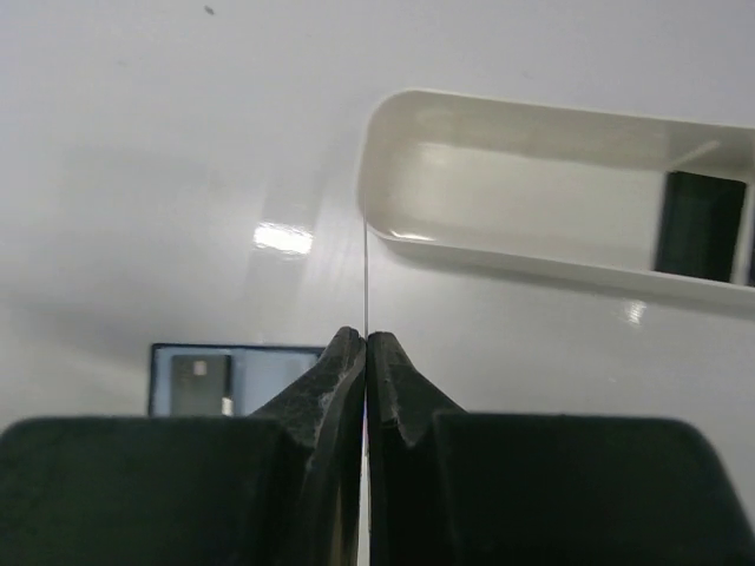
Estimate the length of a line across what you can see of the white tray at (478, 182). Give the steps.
True size ≈ 12.3 cm
Edge pixels: (552, 276), (572, 110)
Size in the image = √((572 - 552)² + (276 - 110)²) = 167 px
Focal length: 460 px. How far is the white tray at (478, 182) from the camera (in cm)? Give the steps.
Distance from the camera = focal length × true size / size in the image = 460 × 12.3 / 167 = 33.9 cm
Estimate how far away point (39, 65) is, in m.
0.402
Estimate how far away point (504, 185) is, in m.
0.372
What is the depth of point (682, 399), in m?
0.362
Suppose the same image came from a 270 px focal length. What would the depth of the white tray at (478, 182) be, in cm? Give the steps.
Distance from the camera = focal length × true size / size in the image = 270 × 12.3 / 167 = 19.9 cm
